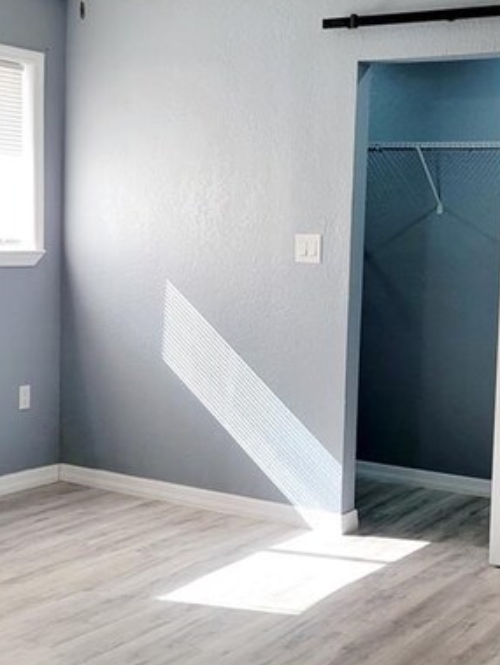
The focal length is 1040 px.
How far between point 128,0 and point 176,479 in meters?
2.39

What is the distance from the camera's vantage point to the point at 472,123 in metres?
5.39

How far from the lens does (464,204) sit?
5421 millimetres

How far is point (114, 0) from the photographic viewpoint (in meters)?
5.25

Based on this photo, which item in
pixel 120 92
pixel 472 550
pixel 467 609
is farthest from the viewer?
pixel 120 92

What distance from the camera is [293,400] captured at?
4806 millimetres

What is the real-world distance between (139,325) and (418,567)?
1914 millimetres

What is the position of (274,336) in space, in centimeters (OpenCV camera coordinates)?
(12, 2, 485)

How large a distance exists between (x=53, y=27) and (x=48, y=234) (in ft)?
3.44

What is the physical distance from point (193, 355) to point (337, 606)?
5.61 feet

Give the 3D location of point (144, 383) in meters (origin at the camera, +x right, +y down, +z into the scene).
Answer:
(-0.53, 0.26, 5.28)

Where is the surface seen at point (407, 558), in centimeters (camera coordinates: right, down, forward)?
(66, 95, 434)

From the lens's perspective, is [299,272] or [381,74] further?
[381,74]

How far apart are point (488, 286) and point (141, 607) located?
2629mm

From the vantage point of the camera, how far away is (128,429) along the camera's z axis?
5.35 metres

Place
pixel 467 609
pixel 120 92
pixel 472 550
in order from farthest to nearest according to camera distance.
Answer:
pixel 120 92 → pixel 472 550 → pixel 467 609

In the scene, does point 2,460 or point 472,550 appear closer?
point 472,550

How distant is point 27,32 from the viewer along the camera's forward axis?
520 centimetres

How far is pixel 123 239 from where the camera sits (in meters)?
5.31

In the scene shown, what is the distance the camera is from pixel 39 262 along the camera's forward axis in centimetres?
539

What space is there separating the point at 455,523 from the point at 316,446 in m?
0.78

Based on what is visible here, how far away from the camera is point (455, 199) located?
17.9 feet

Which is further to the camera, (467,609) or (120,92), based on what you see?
(120,92)
